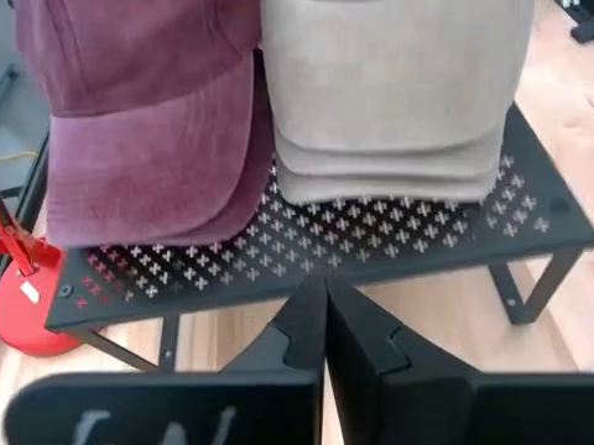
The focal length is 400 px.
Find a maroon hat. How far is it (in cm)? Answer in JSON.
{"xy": [141, 62], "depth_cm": 21.3}
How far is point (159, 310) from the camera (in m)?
0.24
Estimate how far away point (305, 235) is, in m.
0.24
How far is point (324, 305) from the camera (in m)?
0.08
